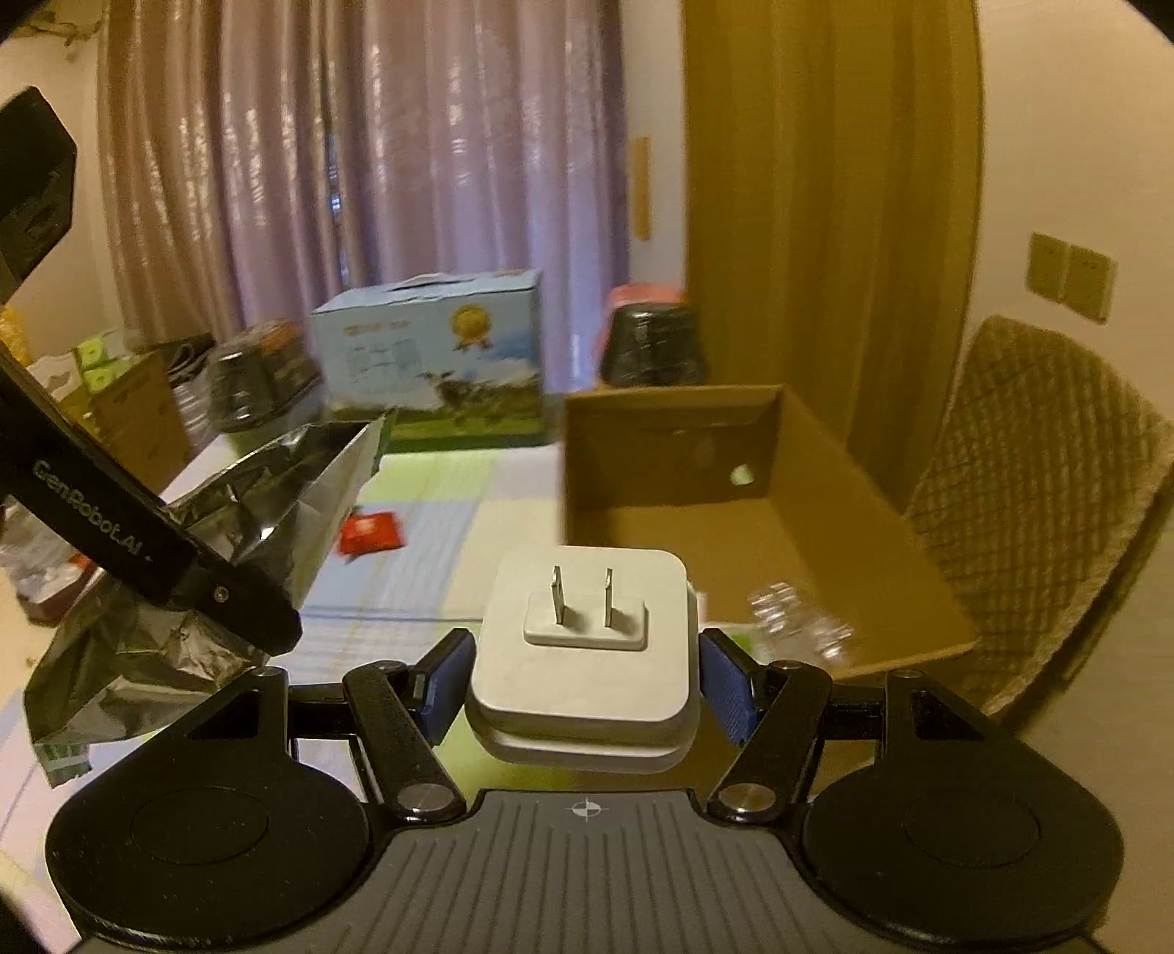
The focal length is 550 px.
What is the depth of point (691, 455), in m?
0.531
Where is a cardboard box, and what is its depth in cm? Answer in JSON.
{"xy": [723, 478], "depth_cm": 54.9}
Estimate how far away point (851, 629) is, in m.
0.377
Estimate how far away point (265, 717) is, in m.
0.069
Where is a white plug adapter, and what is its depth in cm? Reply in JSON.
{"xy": [585, 671], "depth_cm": 12.0}
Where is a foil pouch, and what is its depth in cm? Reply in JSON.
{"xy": [124, 667], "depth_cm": 12.5}
